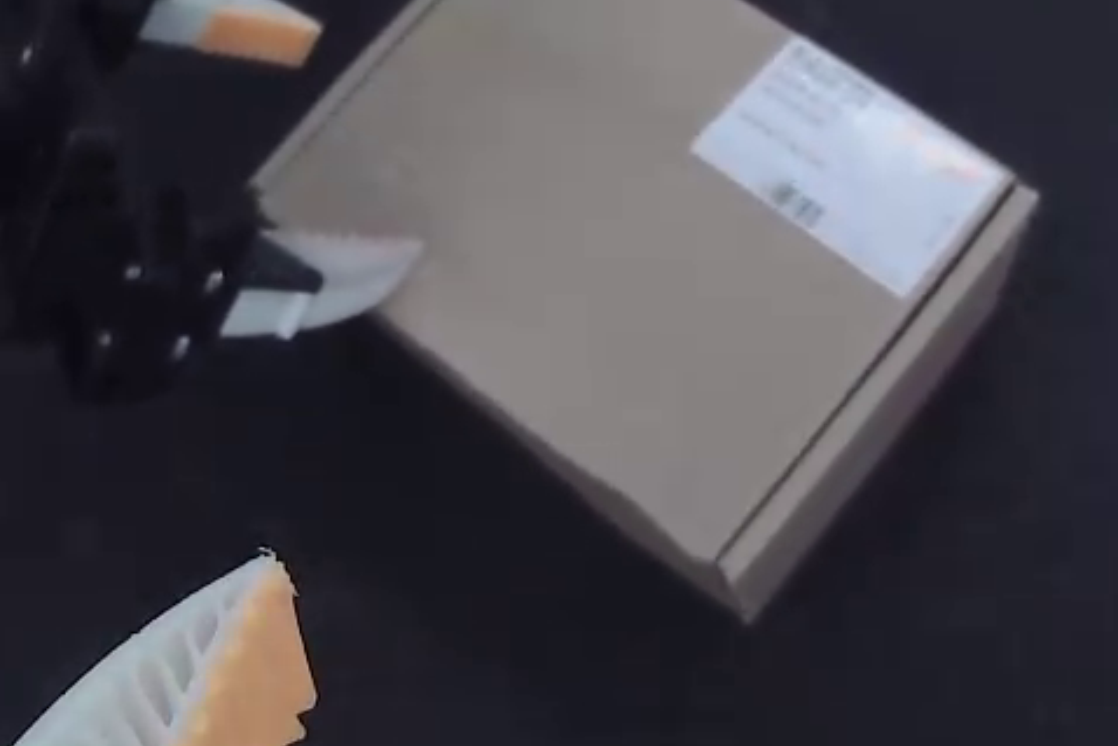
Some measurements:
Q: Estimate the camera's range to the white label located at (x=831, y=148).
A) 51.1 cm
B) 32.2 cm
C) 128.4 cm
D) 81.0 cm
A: B)
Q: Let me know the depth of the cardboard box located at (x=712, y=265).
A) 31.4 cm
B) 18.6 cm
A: A)
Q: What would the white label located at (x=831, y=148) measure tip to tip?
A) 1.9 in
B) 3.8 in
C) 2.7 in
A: C)
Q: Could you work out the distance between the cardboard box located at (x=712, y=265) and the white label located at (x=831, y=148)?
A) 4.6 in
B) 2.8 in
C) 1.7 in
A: C)
